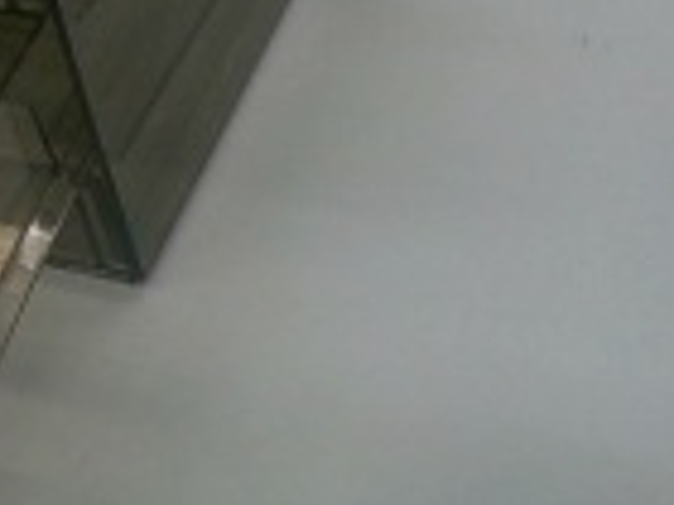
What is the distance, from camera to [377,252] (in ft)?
0.742

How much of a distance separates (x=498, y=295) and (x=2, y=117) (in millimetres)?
103

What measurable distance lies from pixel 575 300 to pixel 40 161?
0.358 ft

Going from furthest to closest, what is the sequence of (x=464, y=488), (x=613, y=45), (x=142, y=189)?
(x=613, y=45)
(x=142, y=189)
(x=464, y=488)

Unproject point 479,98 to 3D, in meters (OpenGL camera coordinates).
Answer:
(0.035, 0.038, -0.254)

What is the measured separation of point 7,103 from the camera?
0.185 metres

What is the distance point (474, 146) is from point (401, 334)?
0.181ft

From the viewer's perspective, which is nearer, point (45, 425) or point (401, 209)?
point (45, 425)

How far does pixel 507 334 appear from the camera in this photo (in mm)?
211

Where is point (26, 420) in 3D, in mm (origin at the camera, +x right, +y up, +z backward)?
(-60, -32, -205)

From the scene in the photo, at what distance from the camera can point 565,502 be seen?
189mm

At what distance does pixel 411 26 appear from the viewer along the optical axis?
0.273 m

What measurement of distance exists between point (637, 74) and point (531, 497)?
0.387 feet

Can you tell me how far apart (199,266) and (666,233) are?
10.1 centimetres

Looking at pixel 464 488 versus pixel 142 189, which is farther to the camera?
pixel 142 189

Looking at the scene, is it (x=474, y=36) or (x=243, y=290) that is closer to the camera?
(x=243, y=290)

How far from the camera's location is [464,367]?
0.680 ft

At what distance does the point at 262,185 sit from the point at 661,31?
113 mm

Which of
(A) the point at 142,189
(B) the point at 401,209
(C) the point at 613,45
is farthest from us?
(C) the point at 613,45

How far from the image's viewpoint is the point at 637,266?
220 millimetres

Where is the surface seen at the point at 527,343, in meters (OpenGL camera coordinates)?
(0.038, -0.018, -0.210)

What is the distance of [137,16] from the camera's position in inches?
7.69

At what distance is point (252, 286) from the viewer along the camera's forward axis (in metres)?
0.222
